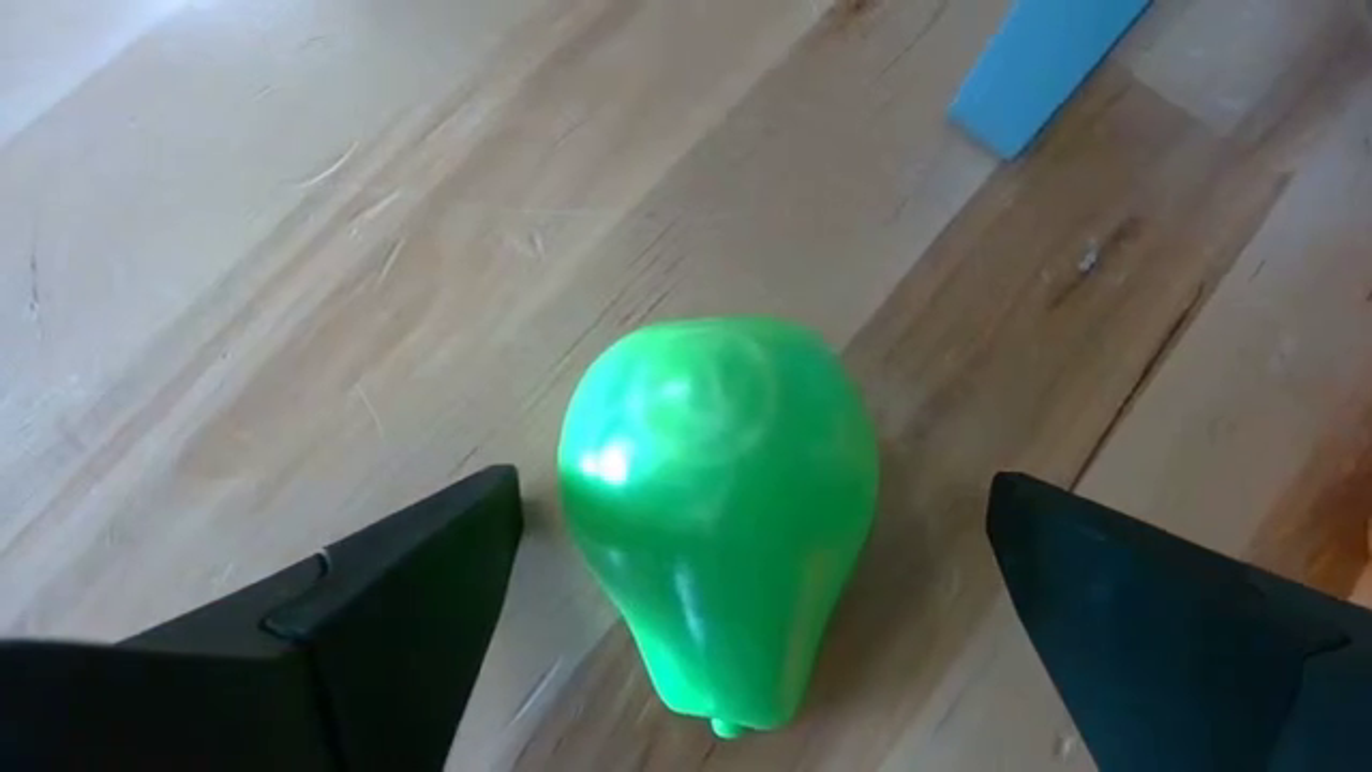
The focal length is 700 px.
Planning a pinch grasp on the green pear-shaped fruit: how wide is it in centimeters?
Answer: About 4.5 centimetres.
